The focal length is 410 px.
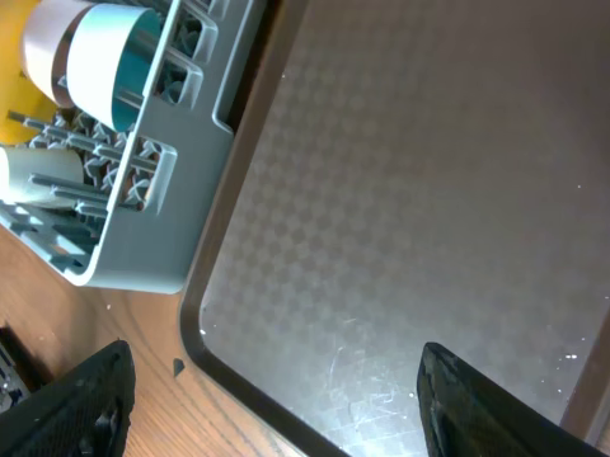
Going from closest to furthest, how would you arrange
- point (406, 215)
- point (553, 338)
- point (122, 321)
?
point (553, 338) → point (406, 215) → point (122, 321)

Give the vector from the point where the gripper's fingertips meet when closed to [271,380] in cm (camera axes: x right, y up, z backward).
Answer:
(-1.9, -8.7, -23.5)

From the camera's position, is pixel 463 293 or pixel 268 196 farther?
pixel 268 196

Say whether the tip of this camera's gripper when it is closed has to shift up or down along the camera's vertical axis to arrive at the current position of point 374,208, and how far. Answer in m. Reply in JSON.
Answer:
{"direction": "up", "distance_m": 0.049}

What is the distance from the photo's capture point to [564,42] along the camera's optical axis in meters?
0.257

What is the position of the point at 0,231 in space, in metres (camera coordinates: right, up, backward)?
(-0.493, -0.005, -0.625)

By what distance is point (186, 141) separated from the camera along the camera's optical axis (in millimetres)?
346

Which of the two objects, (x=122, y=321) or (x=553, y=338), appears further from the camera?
(x=122, y=321)

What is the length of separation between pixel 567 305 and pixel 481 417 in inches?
8.06

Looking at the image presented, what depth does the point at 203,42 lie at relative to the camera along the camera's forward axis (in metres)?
0.336

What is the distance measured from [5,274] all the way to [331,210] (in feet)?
1.836

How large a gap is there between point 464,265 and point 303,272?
0.119m

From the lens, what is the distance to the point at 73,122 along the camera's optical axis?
51.4 cm

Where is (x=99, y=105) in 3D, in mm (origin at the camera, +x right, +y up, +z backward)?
(-179, 107, -344)

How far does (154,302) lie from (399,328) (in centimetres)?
25.6

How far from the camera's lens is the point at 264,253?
34.9cm

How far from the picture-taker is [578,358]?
23.3 cm

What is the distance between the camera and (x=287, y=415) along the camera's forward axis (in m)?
0.319

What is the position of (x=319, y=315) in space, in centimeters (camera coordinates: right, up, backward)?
(1.0, -6.6, -31.5)

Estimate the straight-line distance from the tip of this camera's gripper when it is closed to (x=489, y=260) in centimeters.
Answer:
20.6

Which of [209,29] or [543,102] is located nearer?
[543,102]

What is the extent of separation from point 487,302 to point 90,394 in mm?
240

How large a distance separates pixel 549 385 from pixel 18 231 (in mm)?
461

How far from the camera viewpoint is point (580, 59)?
25.2 cm

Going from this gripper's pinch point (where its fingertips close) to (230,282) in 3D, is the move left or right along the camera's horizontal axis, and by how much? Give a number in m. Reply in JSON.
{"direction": "left", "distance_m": 0.059}

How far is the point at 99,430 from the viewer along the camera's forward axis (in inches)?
3.09

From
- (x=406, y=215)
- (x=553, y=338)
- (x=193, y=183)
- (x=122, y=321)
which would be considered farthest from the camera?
(x=122, y=321)
